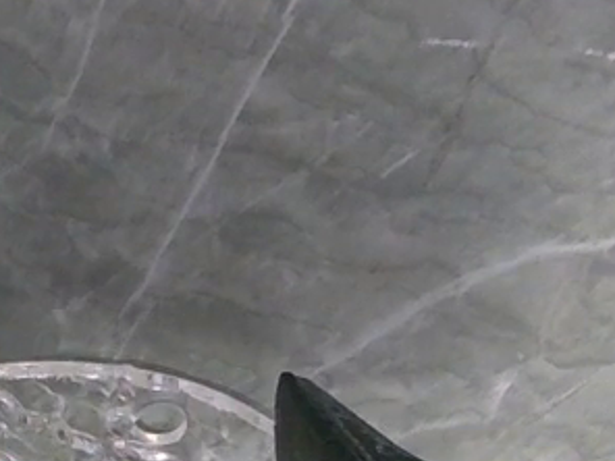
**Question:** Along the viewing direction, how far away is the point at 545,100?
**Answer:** The point at 545,100 sits about 13 centimeters away.

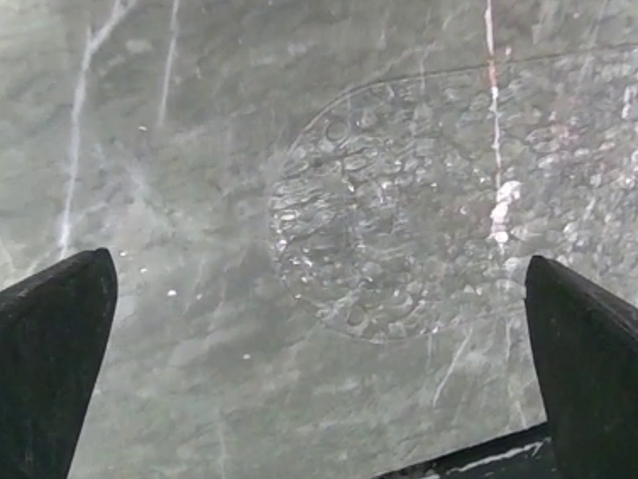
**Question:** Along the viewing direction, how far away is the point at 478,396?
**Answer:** The point at 478,396 sits about 36 centimeters away.

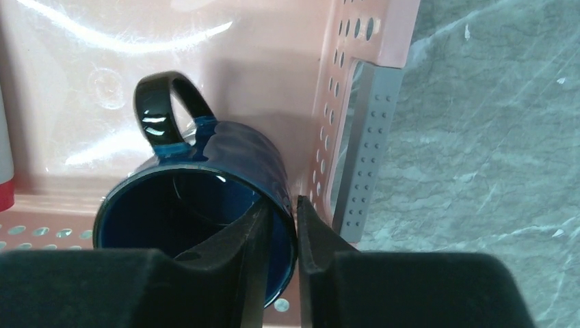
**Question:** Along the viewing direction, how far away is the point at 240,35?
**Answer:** The point at 240,35 sits about 17 centimeters away.

